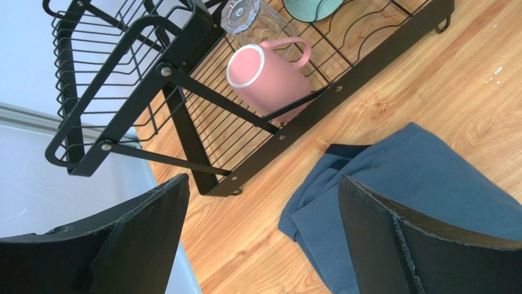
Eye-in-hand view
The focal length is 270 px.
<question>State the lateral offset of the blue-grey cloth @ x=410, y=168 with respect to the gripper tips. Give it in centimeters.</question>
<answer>right 15.6 cm</answer>
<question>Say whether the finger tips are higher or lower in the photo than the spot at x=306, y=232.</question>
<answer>higher</answer>
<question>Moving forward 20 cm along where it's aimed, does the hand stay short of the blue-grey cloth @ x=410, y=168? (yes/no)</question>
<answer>no</answer>
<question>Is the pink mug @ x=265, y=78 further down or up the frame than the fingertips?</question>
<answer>up</answer>
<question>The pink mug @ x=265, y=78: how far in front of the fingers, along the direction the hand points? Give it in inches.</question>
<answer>7.3 in</answer>
